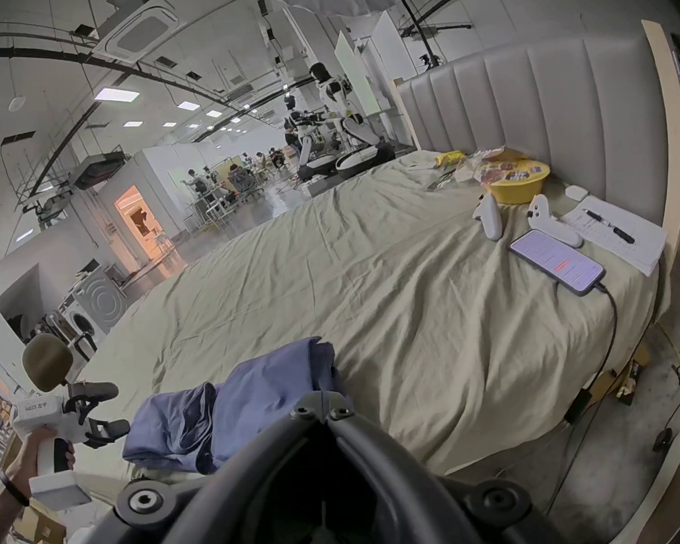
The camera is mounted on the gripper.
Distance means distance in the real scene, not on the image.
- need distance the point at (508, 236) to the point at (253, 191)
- ~6.52 meters
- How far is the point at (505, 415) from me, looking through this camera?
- ~0.20 meters
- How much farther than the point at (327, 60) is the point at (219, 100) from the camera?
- ~1.35 meters
